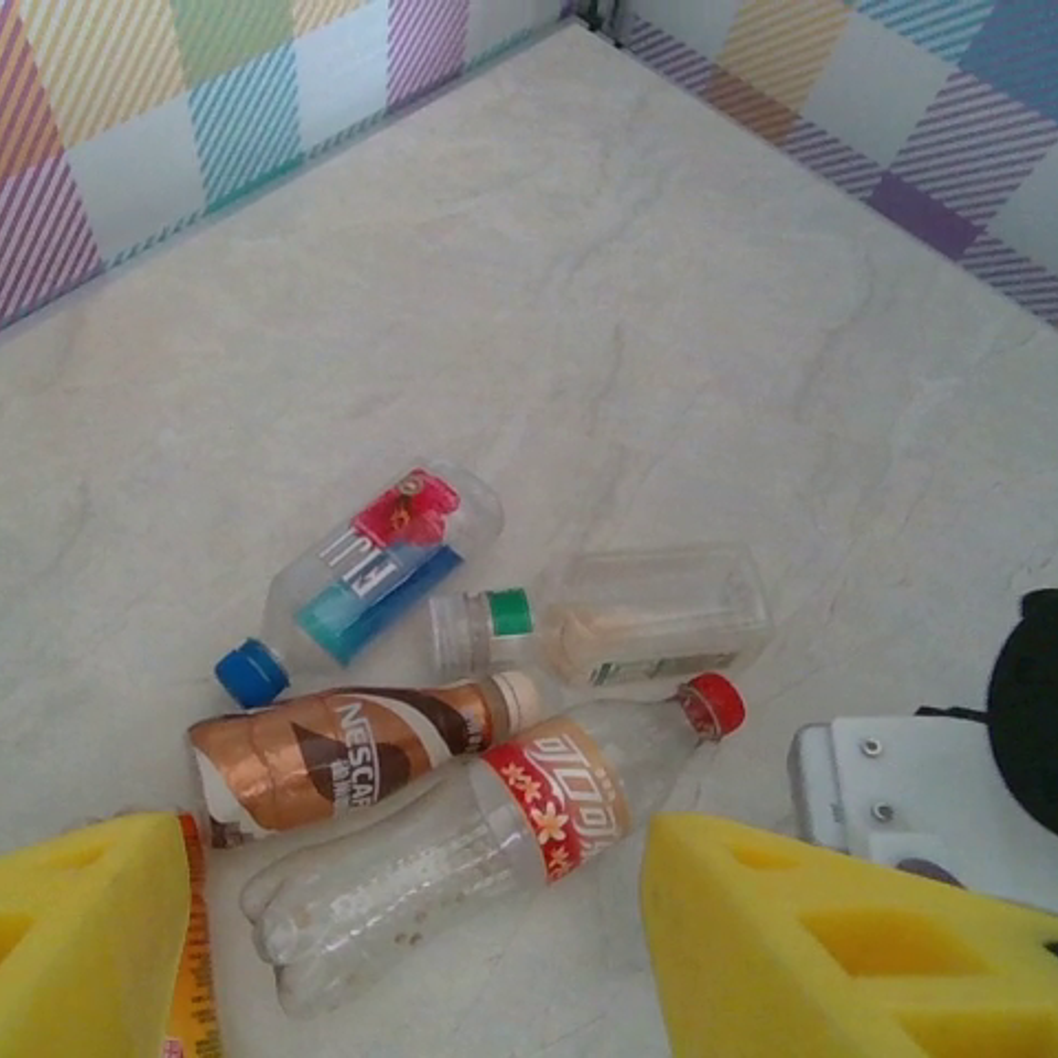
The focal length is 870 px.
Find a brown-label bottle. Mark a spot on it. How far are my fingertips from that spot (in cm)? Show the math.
Where the fingertips would meet: pixel (415, 859), depth ~ 9.3 cm
Brown-label bottle: pixel (316, 759), depth ~ 36.5 cm
Ahead = object depth - fingertip depth = 36.5 - 9.3 = 27.2 cm
Right of the fingertips ~ -4.0 cm
Down from the fingertips ~ 6.1 cm
Total distance = sqrt(ahead**2 + right**2 + down**2) = sqrt(27.2**2 + (-4.0)**2 + 6.1**2) = 28.2 cm
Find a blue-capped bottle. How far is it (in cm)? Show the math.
Position in the image: (437, 516)
Edges: (227, 691), (476, 480)
Size in pixels = sqrt((476 - 227)**2 + (691 - 480)**2) = 326 px
Real size ~ 16.1 cm
Depth = focal length * real size / size in pixels = 870 * 16.1 / 326 = 43.0 cm
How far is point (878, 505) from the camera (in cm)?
51.9
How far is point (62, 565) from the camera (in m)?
0.465
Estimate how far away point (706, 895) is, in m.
0.075
